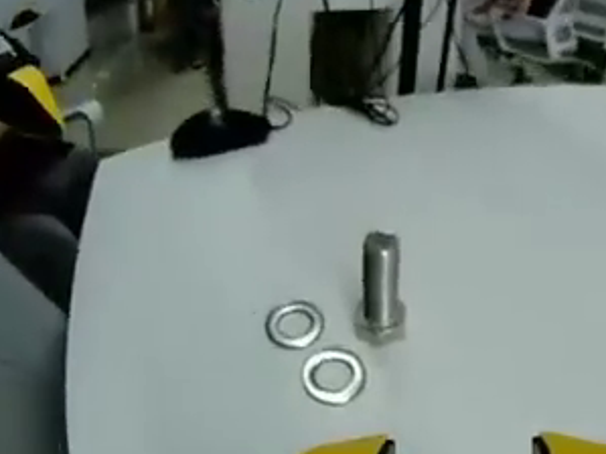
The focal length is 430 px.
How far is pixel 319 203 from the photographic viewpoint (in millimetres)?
364

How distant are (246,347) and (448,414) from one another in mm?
124

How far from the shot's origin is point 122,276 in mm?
317

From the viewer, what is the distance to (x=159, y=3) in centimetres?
415.0

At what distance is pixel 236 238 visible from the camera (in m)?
0.338

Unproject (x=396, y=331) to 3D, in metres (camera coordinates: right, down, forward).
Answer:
(0.053, 0.061, 0.242)

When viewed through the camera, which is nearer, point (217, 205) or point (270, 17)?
point (217, 205)

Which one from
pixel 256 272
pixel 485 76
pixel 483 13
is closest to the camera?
pixel 256 272

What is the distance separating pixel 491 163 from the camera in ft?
1.311

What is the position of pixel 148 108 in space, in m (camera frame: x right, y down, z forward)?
(-1.142, -0.814, 2.852)

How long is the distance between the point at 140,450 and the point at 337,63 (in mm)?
2236

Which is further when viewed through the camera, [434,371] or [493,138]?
[493,138]

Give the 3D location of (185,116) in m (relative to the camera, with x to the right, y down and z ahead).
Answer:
(-0.791, -0.690, 2.650)

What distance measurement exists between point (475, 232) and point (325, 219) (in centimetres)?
12.0

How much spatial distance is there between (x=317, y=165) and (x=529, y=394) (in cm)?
28.5

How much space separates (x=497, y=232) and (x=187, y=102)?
2845 millimetres

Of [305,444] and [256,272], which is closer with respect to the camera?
[305,444]

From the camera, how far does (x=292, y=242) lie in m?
0.327

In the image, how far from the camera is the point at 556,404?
0.193 meters

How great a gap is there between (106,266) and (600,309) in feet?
1.241

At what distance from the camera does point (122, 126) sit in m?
2.663

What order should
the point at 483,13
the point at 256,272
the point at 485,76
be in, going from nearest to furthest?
the point at 256,272 → the point at 483,13 → the point at 485,76

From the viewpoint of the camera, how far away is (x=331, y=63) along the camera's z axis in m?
2.191
